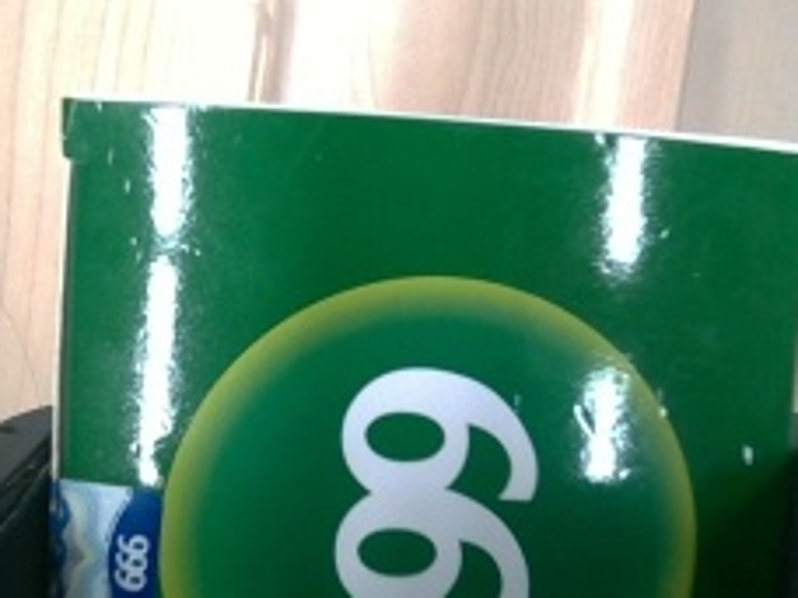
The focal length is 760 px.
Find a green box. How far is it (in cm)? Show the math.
Pixel: (428, 354)
Edge pixels: (59, 458), (787, 477)
Span in the image = √((787 - 59)² + (477 - 458)²) = 728 px
True span ≈ 7.3 cm
Depth = focal length · true span / span in the image = 760 · 7.3 / 728 = 7.6 cm
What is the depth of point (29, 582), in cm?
7.6
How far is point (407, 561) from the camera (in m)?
0.07
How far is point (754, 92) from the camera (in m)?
0.17
